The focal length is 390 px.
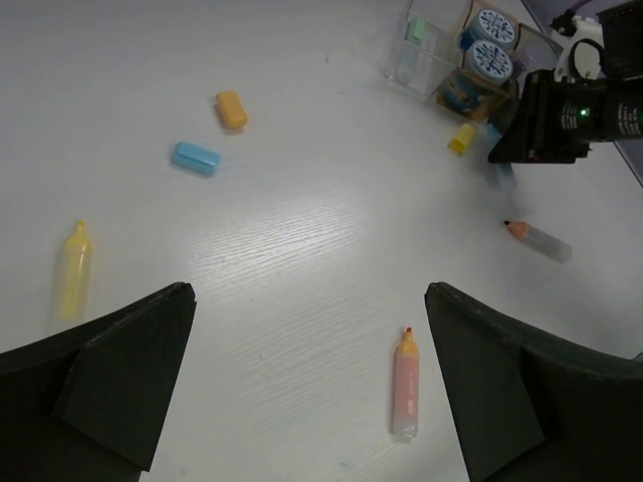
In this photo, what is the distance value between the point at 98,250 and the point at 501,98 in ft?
1.641

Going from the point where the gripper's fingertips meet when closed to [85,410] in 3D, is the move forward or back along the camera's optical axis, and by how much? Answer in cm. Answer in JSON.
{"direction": "back", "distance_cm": 6.5}

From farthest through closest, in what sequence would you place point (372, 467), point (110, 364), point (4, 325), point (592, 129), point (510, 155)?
point (510, 155) > point (592, 129) > point (372, 467) > point (4, 325) > point (110, 364)

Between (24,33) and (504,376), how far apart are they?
509mm

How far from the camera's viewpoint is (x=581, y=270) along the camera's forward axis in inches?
20.37

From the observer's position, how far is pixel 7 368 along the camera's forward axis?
7.1 centimetres

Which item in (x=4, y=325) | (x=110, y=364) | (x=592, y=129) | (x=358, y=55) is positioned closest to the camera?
(x=110, y=364)

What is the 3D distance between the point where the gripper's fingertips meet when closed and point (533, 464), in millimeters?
90

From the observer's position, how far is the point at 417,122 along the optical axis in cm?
51.6

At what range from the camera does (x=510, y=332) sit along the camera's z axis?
91 mm

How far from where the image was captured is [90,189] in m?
0.353

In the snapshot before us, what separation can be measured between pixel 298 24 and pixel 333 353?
0.418 metres

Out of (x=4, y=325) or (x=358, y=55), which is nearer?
(x=4, y=325)

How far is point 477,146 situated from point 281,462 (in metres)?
0.453

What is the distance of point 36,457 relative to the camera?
0.073 metres

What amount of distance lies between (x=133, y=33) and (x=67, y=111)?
0.402 feet

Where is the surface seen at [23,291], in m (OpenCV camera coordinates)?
(-0.239, 0.036, 0.309)

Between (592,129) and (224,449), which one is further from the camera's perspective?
(592,129)

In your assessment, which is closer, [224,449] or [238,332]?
[224,449]

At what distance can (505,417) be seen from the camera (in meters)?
0.087

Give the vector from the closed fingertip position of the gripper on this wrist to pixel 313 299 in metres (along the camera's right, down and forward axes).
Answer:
(-0.004, 0.036, 0.236)

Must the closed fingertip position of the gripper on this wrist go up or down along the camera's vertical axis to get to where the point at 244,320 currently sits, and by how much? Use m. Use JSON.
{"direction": "down", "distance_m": 0.051}

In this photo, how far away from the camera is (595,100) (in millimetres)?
372

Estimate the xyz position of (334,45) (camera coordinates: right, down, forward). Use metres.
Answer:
(0.013, -0.266, 0.517)

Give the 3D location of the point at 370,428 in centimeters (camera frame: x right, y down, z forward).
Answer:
(4.2, 16.7, 35.9)

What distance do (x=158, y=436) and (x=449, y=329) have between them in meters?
0.097

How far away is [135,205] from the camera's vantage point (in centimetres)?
36.1
